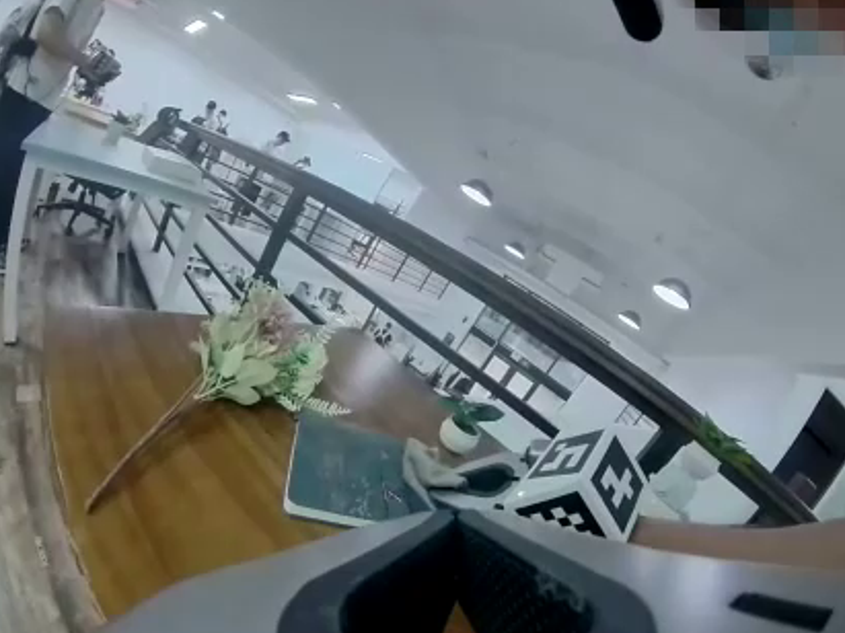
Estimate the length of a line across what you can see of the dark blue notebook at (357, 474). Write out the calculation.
True size ≈ 13.6 cm
Endpoints: (290, 461), (424, 488)
Size in pixels = √((424 − 290)² + (488 − 461)²) = 137 px
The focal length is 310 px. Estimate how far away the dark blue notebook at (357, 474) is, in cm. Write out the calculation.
Depth = focal length × true size / size in pixels = 310 × 13.6 / 137 = 30.8 cm
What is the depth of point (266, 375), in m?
0.274
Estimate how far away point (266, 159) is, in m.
1.051
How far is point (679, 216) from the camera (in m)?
3.002
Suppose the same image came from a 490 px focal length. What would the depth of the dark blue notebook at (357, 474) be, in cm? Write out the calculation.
Depth = focal length × true size / size in pixels = 490 × 13.6 / 137 = 48.6 cm
